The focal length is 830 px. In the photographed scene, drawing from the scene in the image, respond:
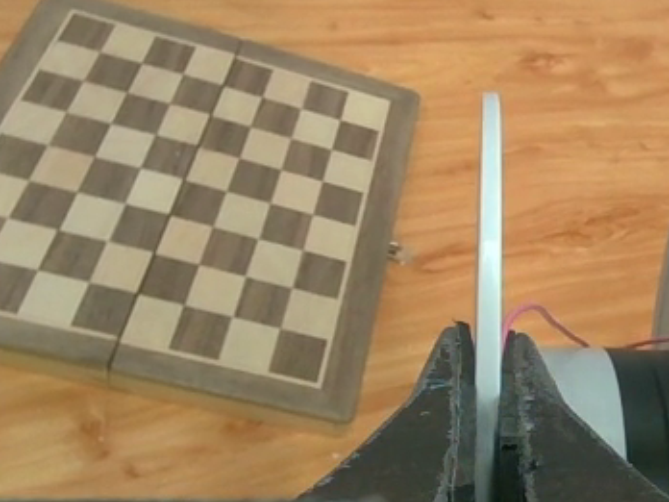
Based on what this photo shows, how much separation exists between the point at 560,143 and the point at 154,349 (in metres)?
0.38

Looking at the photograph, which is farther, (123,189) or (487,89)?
(487,89)

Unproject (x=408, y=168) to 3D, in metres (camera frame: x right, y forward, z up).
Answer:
(0.060, 0.656, 0.065)

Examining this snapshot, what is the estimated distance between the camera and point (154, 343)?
0.52 m

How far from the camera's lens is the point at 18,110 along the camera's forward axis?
1.966 ft

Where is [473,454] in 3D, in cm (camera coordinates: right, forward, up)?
(1.6, 9.6, -2.4)

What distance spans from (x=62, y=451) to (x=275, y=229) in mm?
185

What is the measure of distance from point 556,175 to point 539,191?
0.085 ft

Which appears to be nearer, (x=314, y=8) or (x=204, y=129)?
(x=204, y=129)

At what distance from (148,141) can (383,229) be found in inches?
6.69

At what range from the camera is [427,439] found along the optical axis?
0.09m

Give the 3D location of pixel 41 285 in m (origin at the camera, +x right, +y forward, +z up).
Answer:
(-0.168, 0.531, -0.020)

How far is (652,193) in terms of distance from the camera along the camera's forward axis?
682 millimetres

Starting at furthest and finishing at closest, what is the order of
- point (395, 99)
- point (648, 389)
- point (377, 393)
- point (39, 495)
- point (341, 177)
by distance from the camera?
point (395, 99) > point (341, 177) > point (377, 393) > point (39, 495) > point (648, 389)

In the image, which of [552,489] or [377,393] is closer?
[552,489]

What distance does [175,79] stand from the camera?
25.01 inches

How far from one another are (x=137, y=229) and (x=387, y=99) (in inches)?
8.63

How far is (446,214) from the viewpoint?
0.64 metres

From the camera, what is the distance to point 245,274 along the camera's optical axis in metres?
0.55

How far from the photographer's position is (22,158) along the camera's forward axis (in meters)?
0.58

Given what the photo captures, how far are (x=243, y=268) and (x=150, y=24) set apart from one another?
0.735 feet

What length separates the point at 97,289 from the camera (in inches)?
21.03

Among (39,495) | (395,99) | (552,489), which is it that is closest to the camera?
(552,489)
